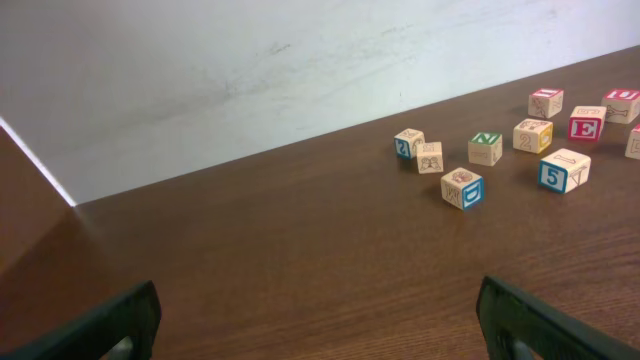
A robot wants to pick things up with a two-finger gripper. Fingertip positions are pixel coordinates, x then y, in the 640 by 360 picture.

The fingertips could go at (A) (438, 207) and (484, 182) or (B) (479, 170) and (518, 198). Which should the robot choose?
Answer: A

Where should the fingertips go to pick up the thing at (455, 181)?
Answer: [[448, 215], [489, 182]]

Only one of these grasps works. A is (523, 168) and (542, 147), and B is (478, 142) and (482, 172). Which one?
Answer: B

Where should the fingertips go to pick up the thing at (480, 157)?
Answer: [[459, 151], [513, 160]]

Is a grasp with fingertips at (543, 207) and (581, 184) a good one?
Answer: No

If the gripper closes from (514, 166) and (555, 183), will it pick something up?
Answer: No

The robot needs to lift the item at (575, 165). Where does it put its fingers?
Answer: [[523, 184], [605, 172]]

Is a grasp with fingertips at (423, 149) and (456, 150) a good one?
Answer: No

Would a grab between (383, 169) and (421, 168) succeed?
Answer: No

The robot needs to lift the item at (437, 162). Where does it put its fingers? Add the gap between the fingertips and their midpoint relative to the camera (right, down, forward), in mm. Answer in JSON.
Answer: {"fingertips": [[410, 166], [451, 162]], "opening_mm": 51, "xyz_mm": [143, -21, 423]}

